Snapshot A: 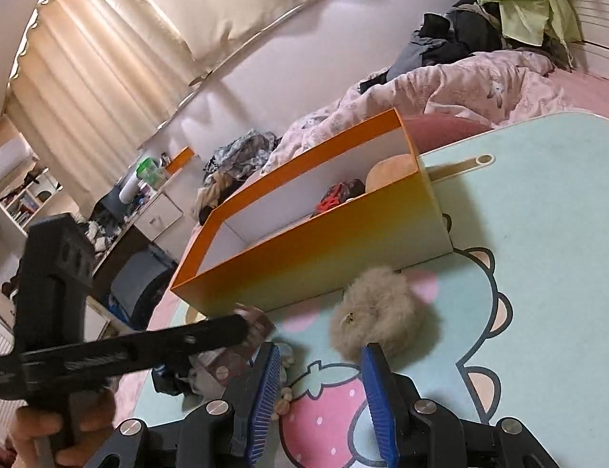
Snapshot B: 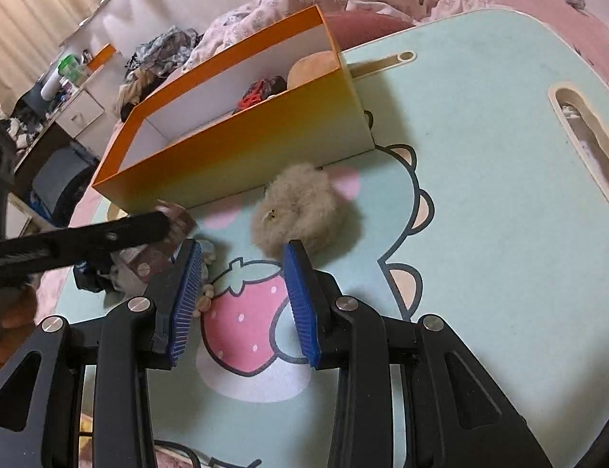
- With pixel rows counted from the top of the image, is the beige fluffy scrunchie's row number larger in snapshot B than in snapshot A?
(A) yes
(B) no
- (B)
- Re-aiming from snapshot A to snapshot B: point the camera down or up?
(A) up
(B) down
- (B)
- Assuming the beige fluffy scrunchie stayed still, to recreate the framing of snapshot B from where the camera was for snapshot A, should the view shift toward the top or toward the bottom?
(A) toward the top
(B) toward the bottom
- (B)
